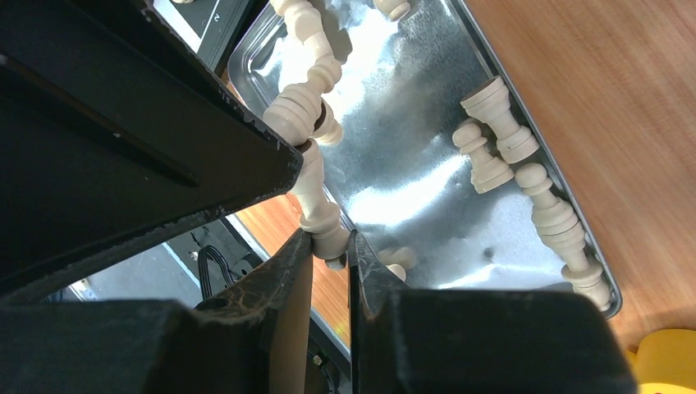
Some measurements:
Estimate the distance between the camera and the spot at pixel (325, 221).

Its depth is about 131 mm.

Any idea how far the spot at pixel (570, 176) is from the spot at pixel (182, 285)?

That's roughly 369 mm.

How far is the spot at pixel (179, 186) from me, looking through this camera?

The spot at pixel (179, 186) sits about 82 mm away.

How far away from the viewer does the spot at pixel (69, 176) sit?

I'd say 65 mm.

